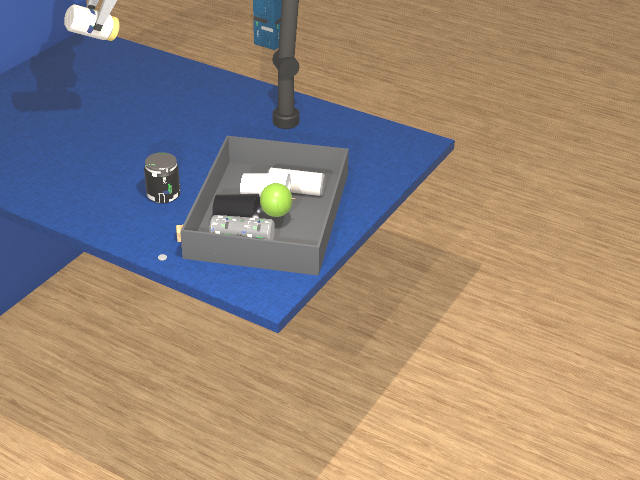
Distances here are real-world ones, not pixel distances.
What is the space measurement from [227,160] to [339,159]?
276 millimetres

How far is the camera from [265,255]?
2203 millimetres

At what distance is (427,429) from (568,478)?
0.40 meters

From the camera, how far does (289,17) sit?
2527 mm

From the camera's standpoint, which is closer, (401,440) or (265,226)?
(265,226)

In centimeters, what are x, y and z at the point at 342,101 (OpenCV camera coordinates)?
(9.5, -58.6, 438.5)

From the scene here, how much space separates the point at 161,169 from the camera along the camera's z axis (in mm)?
2359

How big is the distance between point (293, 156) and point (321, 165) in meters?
0.07

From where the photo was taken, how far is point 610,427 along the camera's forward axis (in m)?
2.91

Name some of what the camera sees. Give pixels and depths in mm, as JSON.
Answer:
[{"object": "cup", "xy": [237, 205], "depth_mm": 2290}]

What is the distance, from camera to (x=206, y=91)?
2853 mm

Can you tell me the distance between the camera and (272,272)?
221.6 cm

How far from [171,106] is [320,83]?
1.80m

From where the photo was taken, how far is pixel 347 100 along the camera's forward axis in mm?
4392

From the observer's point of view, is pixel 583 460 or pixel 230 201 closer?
pixel 230 201

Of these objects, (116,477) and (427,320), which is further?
(427,320)

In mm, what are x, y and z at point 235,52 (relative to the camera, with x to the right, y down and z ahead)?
(-386, -856, 4735)

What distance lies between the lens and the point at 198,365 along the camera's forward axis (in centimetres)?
308.4
